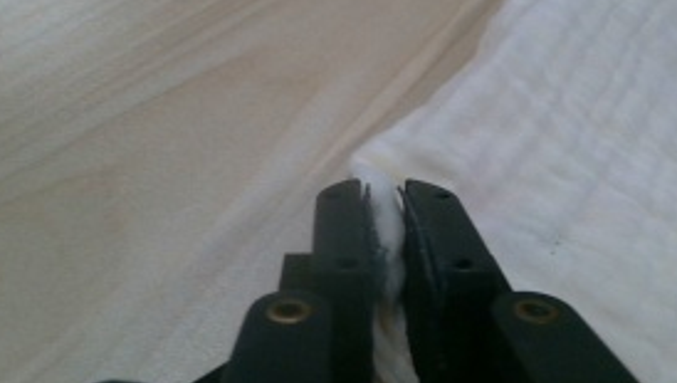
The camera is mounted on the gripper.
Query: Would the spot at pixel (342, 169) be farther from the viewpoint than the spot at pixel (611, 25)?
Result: nope
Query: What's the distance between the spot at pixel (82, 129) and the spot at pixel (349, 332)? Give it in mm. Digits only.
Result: 82
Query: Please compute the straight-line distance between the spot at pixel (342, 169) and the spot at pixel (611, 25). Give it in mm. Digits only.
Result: 103
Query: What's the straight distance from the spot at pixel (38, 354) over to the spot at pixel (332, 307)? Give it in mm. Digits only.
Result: 60
